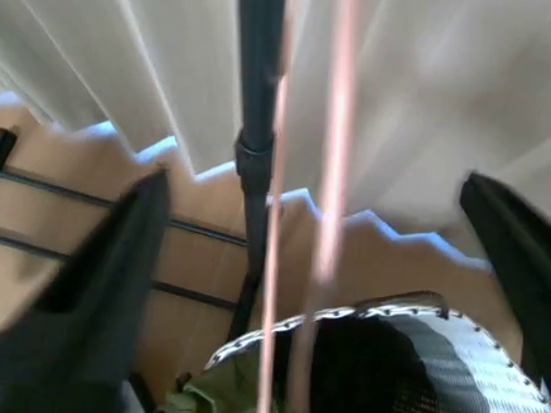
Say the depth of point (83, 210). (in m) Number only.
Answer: 1.051
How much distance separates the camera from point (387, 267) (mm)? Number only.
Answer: 1073
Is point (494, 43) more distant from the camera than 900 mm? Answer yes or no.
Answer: No
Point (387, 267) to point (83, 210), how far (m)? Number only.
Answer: 0.792
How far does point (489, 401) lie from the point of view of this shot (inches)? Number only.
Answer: 27.9
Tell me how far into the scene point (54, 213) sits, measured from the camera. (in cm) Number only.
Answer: 104.5
